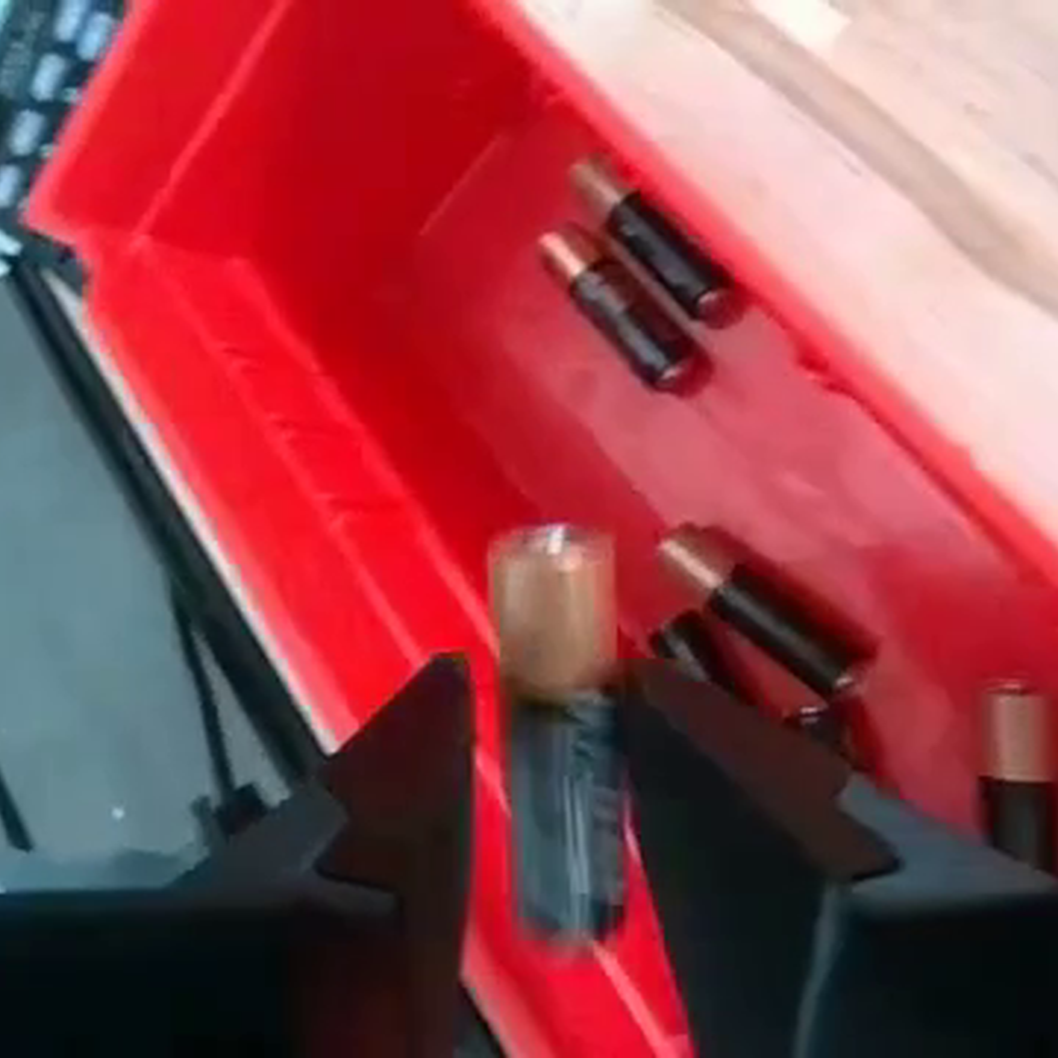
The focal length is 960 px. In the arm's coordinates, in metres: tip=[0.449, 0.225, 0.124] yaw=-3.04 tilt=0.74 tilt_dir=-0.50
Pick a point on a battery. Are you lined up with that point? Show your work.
Battery: pixel (548, 636)
Spot straight below the gripper: (564, 692)
Gap right in the image: about 0.002 m
Gap up in the image: about 0.007 m
Image right, in the arm's axes = (cos(yaw), sin(yaw)) = (cos(-3.04), sin(-3.04)) = (-0.995, -0.101)
Image up, in the arm's axes = (-sin(yaw), cos(yaw)) = (0.101, -0.995)
Move = gap right * image right + gap up * image up = 0.002 * (-0.995, -0.101) + 0.007 * (0.101, -0.995) = (-0.001, -0.007) m
Target = tip + move = (0.449, 0.225) + (-0.001, -0.007) = (0.448, 0.218) m
Length of the move = sqrt((-0.001)^2 + (-0.007)^2) = 0.007 m
Lined up (within 0.02 m)? 0.007 < 0.02, so yes
